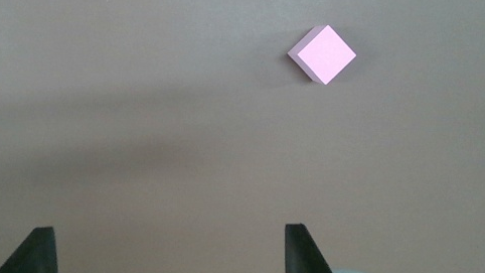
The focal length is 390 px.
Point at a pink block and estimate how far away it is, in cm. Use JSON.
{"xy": [321, 53], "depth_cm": 53.8}
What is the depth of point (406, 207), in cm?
62.7
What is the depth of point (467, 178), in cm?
61.9
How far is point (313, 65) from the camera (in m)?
0.541
